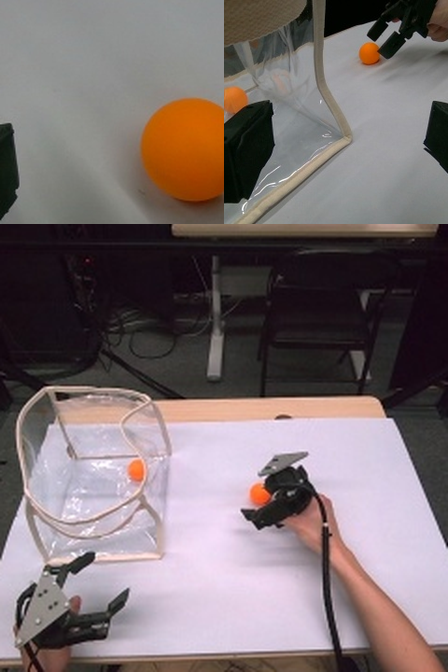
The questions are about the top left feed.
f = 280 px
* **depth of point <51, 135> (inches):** 5.2
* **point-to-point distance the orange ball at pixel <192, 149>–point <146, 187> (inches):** 1.4
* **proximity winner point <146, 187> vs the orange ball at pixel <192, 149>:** orange ball at pixel <192, 149>
